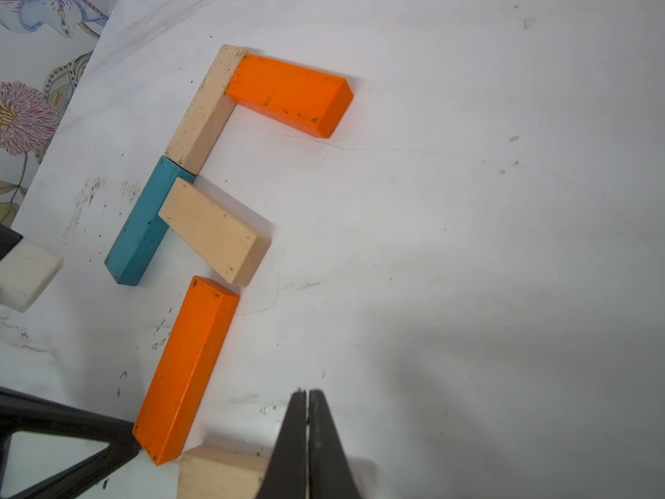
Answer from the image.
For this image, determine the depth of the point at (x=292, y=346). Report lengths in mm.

145

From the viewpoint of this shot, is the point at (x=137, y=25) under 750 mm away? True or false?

True

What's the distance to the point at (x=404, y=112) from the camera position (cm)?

15

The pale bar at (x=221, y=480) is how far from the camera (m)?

0.13

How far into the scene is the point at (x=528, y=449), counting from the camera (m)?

0.10

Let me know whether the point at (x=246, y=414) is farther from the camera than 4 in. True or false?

True

